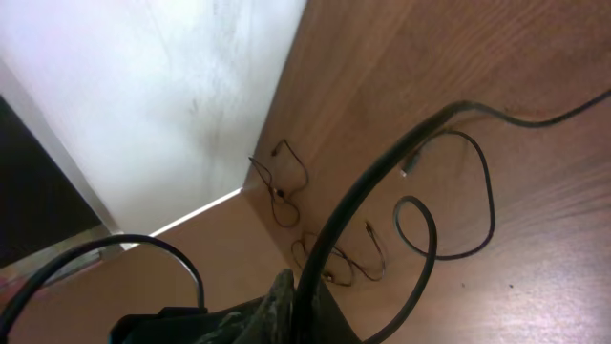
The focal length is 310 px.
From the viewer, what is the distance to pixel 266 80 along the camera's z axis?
0.581 m

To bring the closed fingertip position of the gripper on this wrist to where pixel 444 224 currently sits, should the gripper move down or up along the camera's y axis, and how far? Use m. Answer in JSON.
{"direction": "down", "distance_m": 0.037}

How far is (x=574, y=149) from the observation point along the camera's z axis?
27.5 cm

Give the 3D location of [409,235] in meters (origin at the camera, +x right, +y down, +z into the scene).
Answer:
(0.167, 0.101, 0.487)

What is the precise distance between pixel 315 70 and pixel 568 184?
14.31 inches

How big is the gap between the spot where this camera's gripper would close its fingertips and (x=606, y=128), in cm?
30.3

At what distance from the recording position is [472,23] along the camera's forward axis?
298 millimetres

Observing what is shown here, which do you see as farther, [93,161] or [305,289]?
[93,161]

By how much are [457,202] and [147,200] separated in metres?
0.636

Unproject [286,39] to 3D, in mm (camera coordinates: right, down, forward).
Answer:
(-26, -218, 513)

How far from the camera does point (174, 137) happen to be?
55.8 cm

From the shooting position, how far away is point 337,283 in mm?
758

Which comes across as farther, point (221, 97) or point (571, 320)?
point (221, 97)

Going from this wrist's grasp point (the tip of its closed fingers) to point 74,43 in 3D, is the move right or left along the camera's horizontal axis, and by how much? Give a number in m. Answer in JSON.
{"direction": "left", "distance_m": 0.233}

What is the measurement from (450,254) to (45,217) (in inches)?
39.62

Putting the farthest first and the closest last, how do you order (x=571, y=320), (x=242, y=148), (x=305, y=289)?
1. (x=242, y=148)
2. (x=571, y=320)
3. (x=305, y=289)

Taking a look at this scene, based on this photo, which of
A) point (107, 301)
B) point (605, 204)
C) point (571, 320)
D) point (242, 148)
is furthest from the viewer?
point (107, 301)

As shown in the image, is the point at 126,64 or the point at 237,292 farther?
the point at 237,292

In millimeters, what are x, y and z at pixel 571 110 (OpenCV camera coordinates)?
(232, -53, 265)

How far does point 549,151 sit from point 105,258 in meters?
1.057

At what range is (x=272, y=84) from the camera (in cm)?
60.2

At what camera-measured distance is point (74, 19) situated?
29.5 centimetres

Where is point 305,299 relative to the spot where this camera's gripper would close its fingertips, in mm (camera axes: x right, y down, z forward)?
(1, -5, -22)

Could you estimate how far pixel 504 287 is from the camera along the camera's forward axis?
1.275 ft

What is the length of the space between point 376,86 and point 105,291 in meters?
0.926

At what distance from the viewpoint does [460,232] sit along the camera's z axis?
408 millimetres
